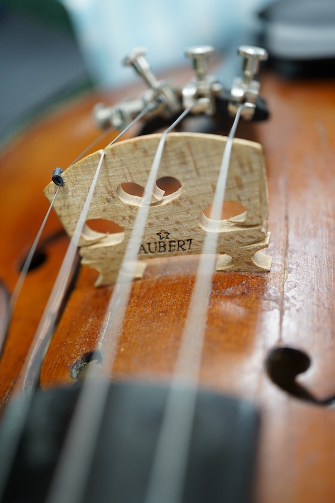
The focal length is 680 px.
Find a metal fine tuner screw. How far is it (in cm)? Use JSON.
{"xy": [141, 66], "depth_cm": 18.5}
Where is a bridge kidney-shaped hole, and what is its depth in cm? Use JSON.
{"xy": [229, 211], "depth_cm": 15.8}
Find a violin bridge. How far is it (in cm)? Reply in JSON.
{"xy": [168, 203], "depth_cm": 14.1}
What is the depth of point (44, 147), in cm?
23.5
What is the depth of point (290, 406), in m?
0.122
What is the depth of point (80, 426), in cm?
12.4
